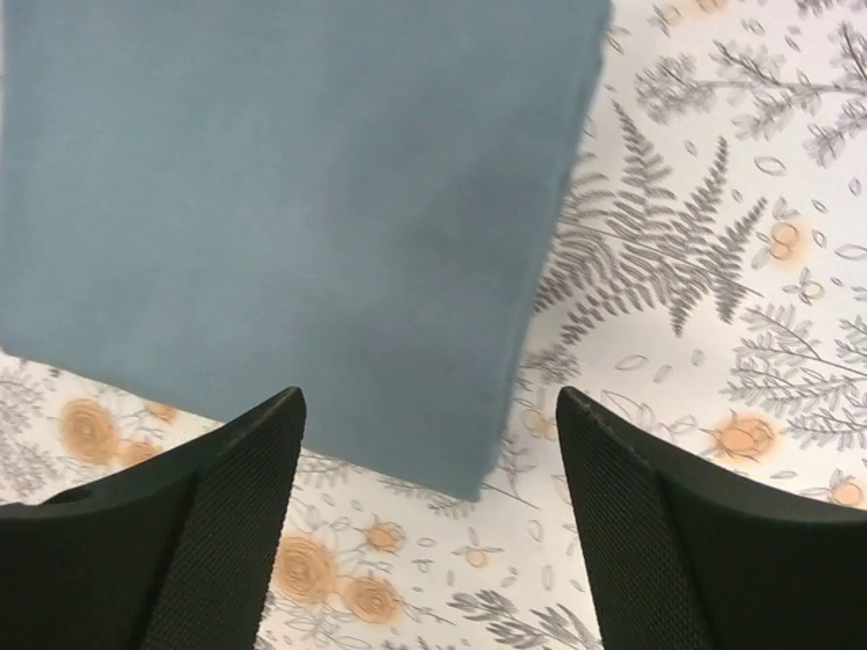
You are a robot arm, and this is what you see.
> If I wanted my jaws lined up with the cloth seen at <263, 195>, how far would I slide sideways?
Best guess: 0.074 m left.
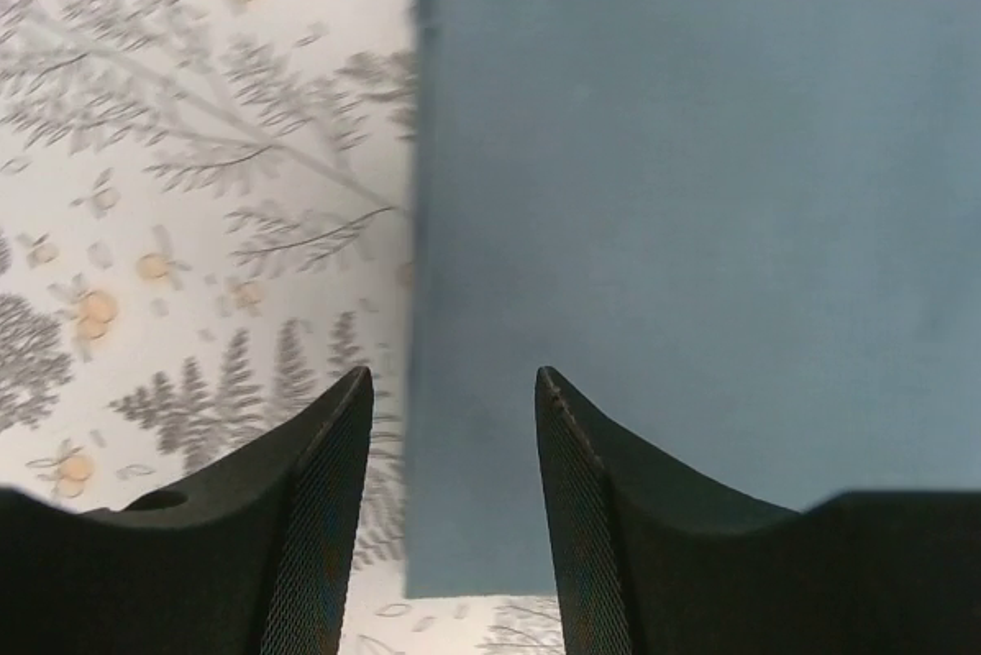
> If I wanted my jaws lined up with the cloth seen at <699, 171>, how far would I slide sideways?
Best guess: 0.087 m right.
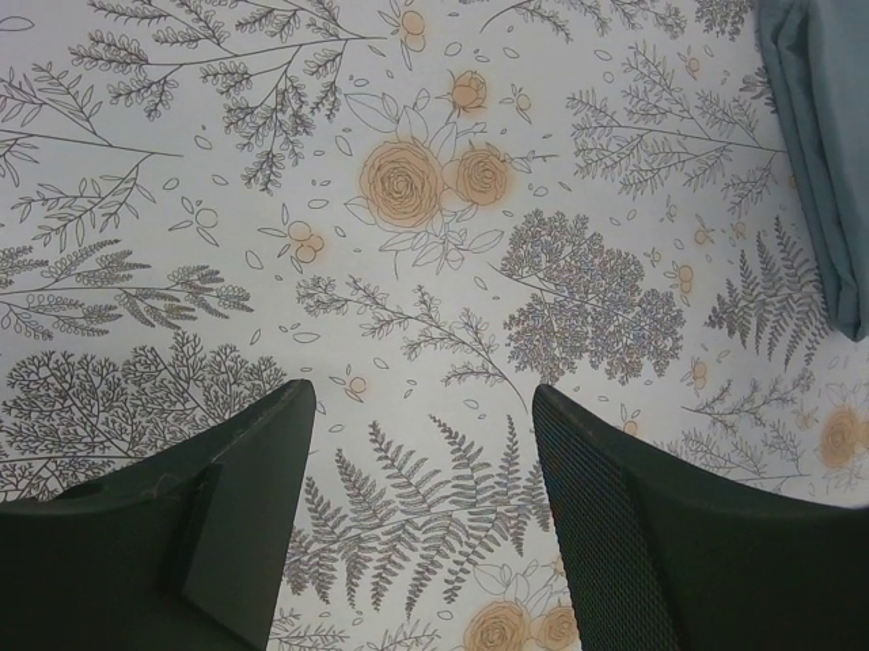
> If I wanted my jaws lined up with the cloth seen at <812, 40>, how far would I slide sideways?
Best guess: 0.226 m right.
